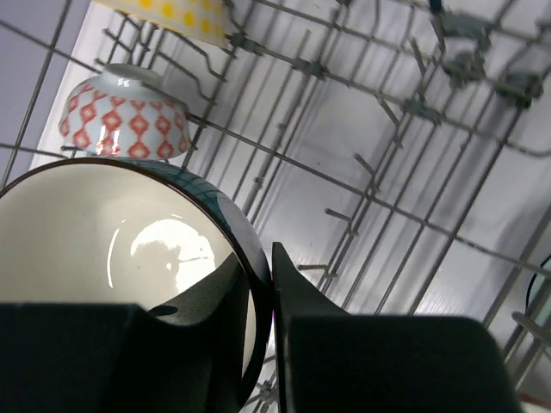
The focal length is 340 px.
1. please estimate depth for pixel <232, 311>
approx. 4 inches
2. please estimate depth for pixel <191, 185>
approx. 5 inches
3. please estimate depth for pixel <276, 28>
approx. 14 inches
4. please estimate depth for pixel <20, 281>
approx. 6 inches
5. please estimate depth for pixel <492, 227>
approx. 12 inches
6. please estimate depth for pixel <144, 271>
approx. 7 inches
